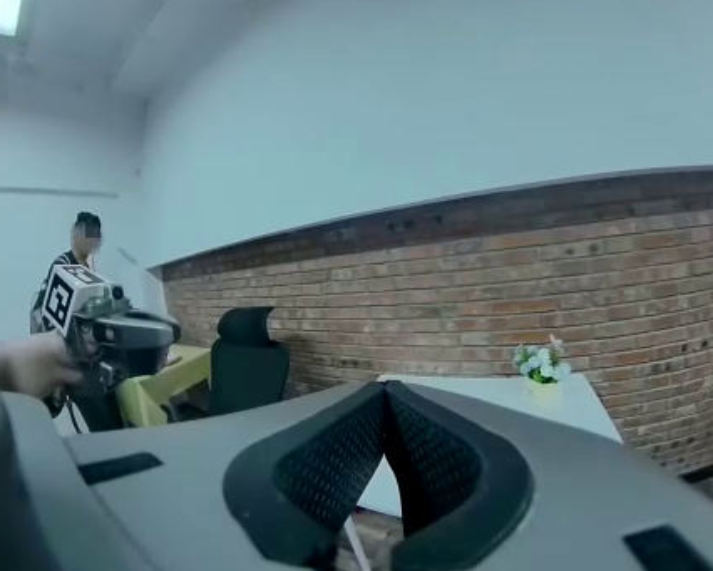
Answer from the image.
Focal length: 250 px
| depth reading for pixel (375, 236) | 1.04 meters |
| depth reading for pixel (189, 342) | 2.02 meters |
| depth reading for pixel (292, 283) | 1.31 meters |
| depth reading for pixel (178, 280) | 2.01 meters |
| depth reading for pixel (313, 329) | 1.27 meters |
